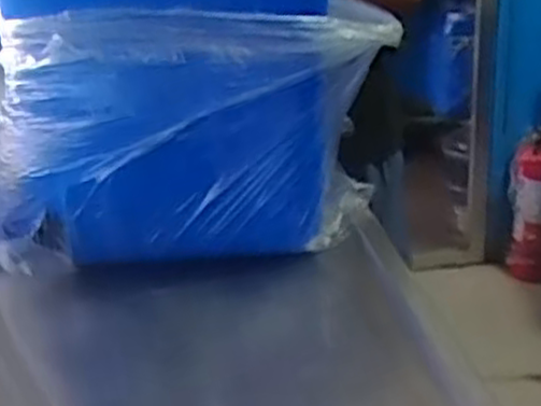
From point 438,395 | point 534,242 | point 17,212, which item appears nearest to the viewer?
point 438,395

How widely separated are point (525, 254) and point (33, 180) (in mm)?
1864

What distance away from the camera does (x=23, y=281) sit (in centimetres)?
85.6

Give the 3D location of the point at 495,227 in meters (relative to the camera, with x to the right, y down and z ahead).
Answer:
(0.666, 0.069, 2.570)

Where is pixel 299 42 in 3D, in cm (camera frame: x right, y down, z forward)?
(2.6, -15.0, 76.6)

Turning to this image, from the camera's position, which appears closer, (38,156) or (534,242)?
(38,156)

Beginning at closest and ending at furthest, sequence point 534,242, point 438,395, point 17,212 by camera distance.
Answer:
1. point 438,395
2. point 17,212
3. point 534,242

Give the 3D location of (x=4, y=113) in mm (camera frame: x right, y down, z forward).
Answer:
(-261, -87, 777)

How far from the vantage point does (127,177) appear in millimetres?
782

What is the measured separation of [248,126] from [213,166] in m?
0.05

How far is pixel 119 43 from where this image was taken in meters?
0.73

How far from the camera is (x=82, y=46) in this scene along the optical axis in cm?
72.0

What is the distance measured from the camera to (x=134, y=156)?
771 millimetres

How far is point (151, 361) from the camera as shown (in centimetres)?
71.9

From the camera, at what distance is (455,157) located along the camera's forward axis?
2619 mm

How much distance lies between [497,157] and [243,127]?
190.1cm

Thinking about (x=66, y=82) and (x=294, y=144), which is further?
(x=294, y=144)

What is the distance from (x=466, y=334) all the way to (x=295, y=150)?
4.801ft

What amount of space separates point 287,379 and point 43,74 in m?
0.35

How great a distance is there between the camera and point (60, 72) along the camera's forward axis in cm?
73.5

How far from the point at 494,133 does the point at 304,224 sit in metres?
1.85

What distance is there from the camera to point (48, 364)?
0.75 metres
